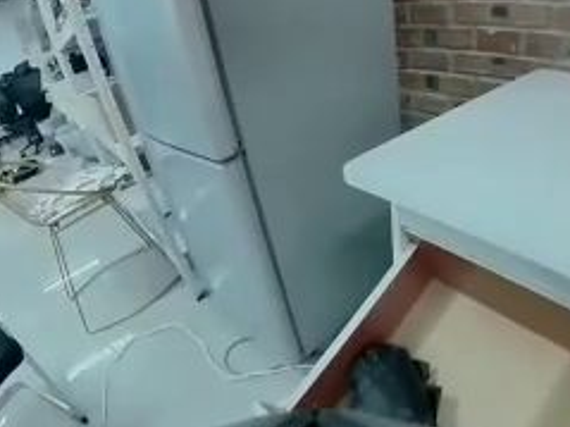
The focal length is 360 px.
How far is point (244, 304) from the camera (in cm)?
97.6
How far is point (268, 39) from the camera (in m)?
0.58
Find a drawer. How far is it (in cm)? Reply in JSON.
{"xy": [516, 366], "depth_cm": 40.8}
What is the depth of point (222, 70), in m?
0.55
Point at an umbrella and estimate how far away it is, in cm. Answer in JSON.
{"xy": [399, 380], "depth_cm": 40.5}
